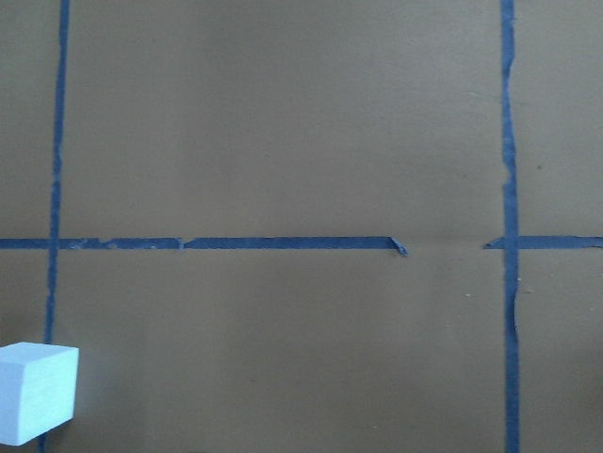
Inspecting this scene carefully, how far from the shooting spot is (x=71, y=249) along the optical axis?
0.397 meters

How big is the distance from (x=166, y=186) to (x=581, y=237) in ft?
1.105

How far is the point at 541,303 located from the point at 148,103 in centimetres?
36.6

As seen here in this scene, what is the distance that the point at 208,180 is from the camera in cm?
37.8

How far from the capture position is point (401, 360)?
1.114 ft

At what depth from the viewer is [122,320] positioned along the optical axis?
0.383 meters

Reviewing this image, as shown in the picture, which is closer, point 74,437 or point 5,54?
point 74,437

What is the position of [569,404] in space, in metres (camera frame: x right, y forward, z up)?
(0.195, 0.317, -0.131)

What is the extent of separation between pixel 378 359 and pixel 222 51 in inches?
11.52

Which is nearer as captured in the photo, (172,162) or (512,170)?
(512,170)

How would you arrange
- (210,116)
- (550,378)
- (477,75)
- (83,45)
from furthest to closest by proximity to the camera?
(83,45) > (210,116) > (477,75) > (550,378)

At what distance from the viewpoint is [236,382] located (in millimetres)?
361

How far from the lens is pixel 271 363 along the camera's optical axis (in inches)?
14.07

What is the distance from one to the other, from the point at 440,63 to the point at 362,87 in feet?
0.212

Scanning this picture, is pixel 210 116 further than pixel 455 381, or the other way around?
pixel 210 116

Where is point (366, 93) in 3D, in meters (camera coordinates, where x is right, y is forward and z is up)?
(0.052, 0.360, 0.108)

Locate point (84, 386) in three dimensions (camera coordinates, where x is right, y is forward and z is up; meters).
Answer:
(-0.193, 0.385, -0.143)

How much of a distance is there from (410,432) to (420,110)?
25.2 cm

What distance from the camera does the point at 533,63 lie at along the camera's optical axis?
1.111 feet

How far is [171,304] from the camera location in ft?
1.235

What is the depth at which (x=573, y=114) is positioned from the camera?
33.1 centimetres

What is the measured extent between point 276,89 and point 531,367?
299 mm

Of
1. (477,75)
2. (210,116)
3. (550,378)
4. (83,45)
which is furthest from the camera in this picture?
(83,45)
